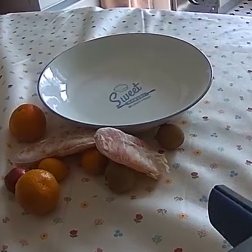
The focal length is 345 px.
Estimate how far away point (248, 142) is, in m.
0.337
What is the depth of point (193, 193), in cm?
29.6
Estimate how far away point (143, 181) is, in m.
0.319
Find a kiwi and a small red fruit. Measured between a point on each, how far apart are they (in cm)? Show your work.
Kiwi: at (120, 177), depth ≈ 30.4 cm
Small red fruit: at (14, 179), depth ≈ 31.5 cm
Offset across the image ≈ 9.9 cm
Depth offset = 31.5 - 30.4 = 1.1 cm
Straight-line distance = √(offset across the image² + depth offset²) = √(9.9² + 1.1²) = 10.0 cm
